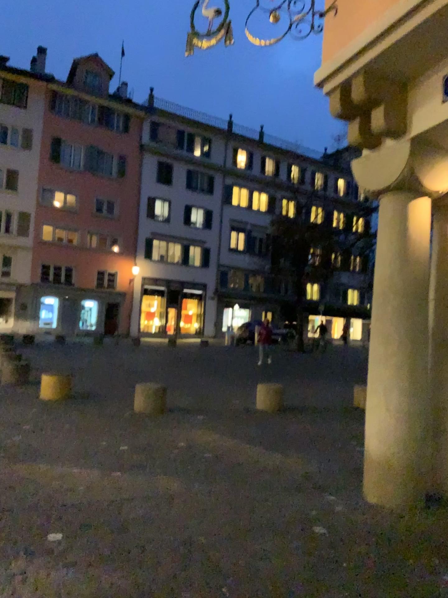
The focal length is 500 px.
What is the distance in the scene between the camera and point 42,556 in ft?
9.34

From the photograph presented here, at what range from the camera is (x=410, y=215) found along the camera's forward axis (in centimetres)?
435

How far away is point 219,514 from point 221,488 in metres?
0.60

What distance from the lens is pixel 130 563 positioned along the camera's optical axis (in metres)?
2.81

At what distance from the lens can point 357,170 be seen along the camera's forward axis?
454cm

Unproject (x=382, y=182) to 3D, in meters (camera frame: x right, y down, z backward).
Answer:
(1.40, -0.97, -4.36)

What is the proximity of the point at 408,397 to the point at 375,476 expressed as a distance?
717mm

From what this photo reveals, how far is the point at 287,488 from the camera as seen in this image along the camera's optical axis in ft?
14.3

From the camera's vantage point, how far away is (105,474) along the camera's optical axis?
14.4 feet

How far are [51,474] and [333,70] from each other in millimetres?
4236

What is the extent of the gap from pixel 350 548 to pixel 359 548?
0.21 feet

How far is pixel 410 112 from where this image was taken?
13.0 ft

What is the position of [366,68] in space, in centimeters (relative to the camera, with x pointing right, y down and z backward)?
(111, -174, -384)

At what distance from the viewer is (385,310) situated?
432 cm

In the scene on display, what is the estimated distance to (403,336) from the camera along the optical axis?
429 cm

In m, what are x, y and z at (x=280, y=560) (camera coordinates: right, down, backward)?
(0.34, 1.58, -2.93)

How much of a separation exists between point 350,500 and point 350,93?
11.3ft
